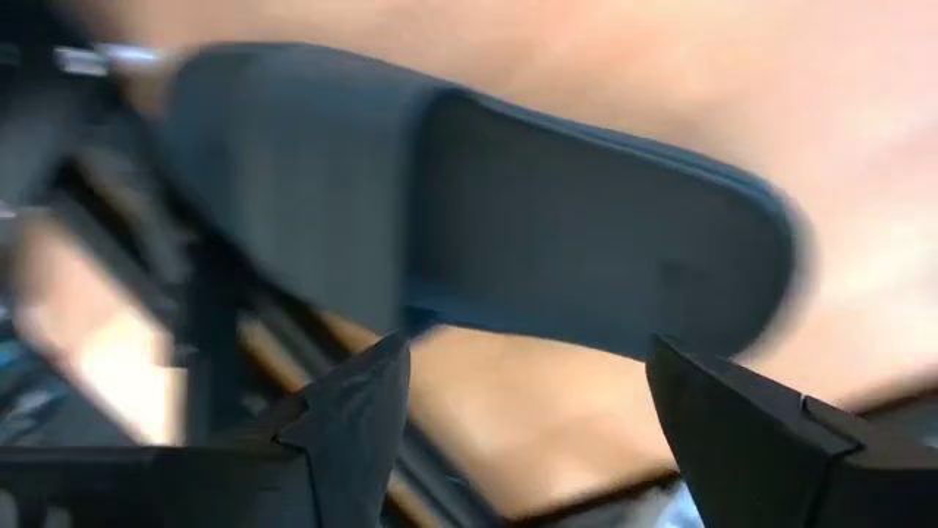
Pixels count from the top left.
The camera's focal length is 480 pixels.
Prompt: Where along the depth axis is the black slide at pixel (484, 220), counting from the camera? (in cm) No need to be exact. Number only.
Response: 17

